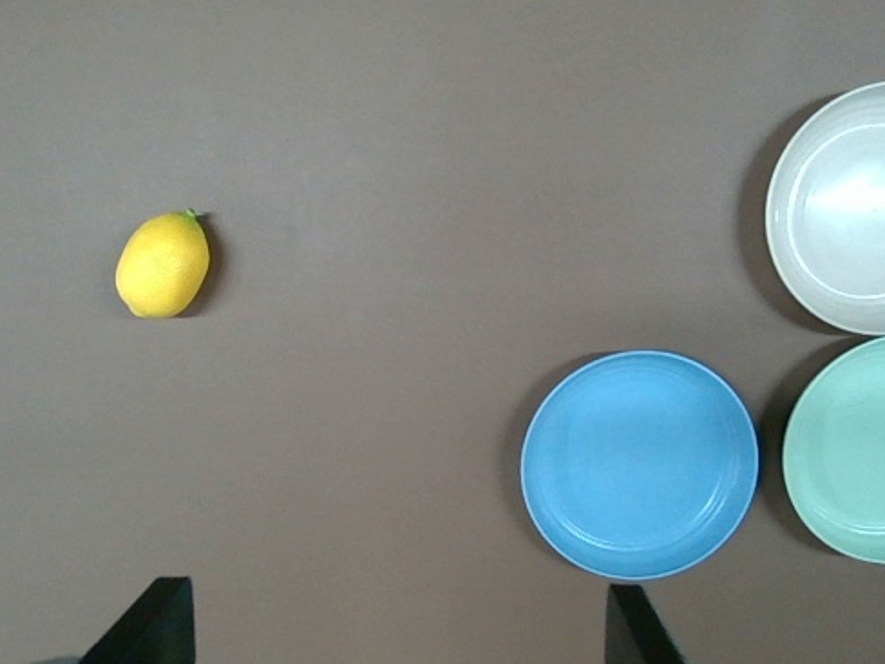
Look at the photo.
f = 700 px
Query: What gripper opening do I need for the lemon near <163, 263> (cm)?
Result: 7.1
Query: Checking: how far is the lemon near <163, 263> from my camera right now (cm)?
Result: 53.6
